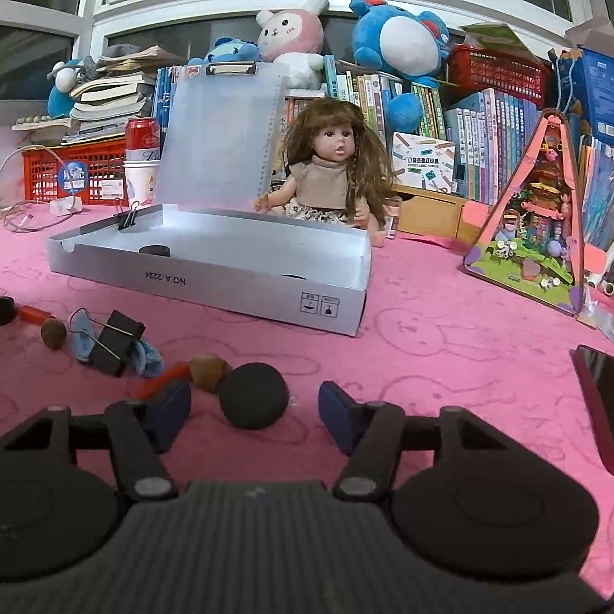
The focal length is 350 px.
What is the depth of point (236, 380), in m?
0.169
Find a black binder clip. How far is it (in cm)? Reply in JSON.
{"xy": [109, 354], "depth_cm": 18.4}
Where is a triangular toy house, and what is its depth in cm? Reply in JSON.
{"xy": [526, 250], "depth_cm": 35.6}
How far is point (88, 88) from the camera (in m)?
0.609
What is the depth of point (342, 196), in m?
0.530
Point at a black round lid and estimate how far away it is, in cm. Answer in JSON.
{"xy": [254, 395], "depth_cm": 16.3}
